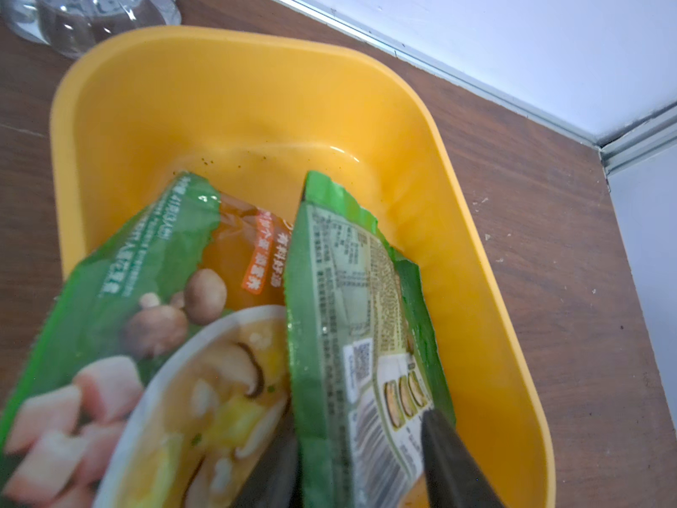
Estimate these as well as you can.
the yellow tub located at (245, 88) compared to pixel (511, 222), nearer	yellow tub located at (245, 88)
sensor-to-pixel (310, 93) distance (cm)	17.6
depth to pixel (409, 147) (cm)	18.6
